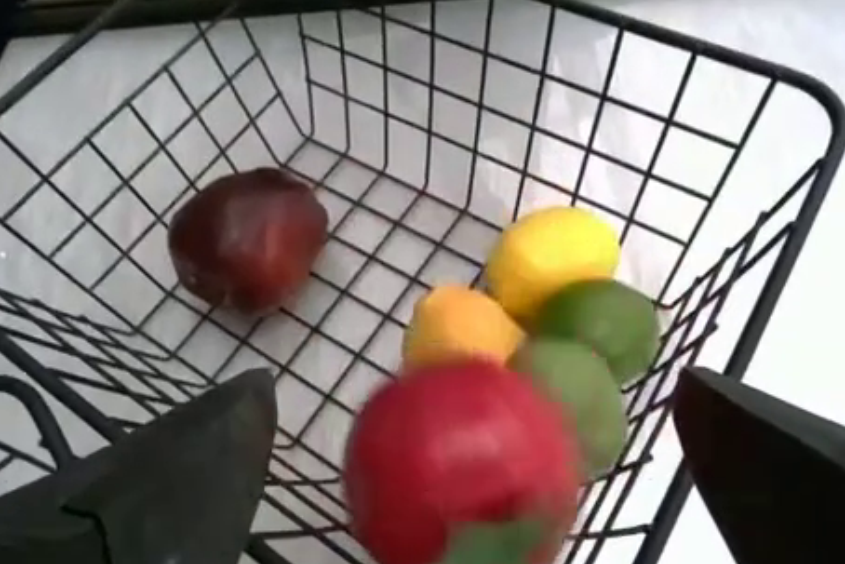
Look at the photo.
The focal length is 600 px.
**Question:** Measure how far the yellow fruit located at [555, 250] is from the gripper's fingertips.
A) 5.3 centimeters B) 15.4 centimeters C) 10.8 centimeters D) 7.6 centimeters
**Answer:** B) 15.4 centimeters

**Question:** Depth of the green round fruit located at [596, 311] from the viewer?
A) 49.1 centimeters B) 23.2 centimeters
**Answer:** B) 23.2 centimeters

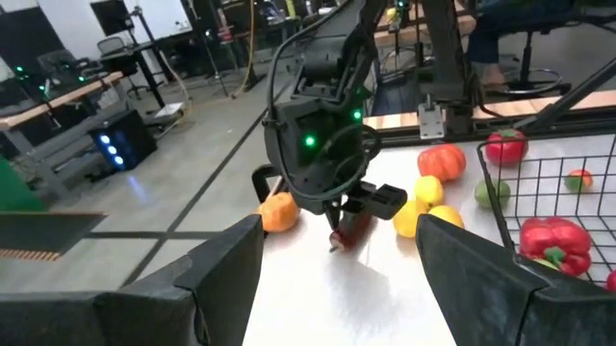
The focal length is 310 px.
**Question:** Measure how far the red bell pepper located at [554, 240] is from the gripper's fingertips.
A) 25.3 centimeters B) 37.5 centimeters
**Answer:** B) 37.5 centimeters

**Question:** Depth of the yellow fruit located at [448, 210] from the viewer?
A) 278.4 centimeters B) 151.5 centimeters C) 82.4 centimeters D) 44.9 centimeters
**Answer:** D) 44.9 centimeters

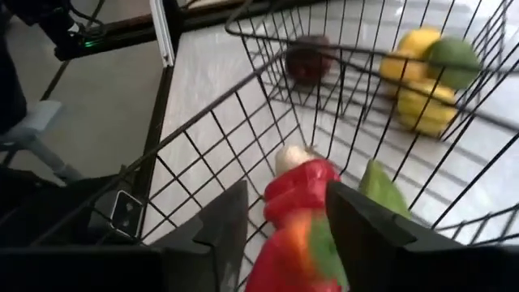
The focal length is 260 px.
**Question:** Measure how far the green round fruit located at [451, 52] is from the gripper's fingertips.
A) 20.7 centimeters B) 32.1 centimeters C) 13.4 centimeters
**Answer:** B) 32.1 centimeters

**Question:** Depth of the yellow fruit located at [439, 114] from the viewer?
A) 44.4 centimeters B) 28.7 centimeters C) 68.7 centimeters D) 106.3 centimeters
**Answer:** B) 28.7 centimeters

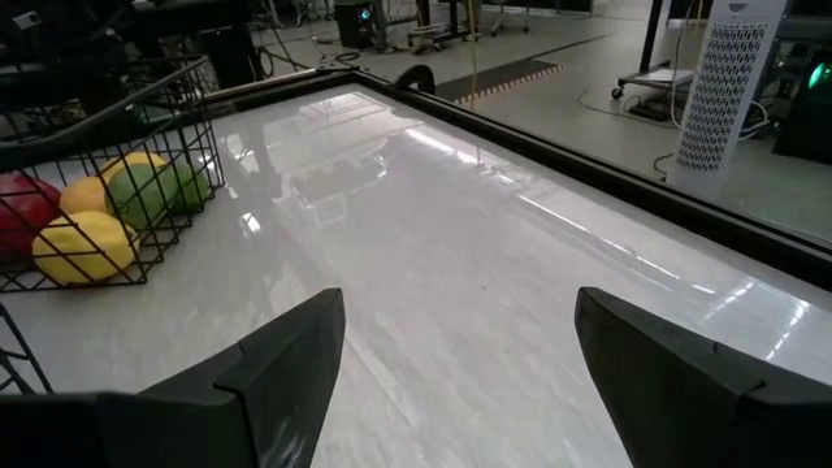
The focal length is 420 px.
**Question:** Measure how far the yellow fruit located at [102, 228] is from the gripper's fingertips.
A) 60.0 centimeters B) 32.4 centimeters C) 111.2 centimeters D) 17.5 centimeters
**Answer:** B) 32.4 centimeters

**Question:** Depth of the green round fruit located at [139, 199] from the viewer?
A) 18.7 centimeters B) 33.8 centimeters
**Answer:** B) 33.8 centimeters

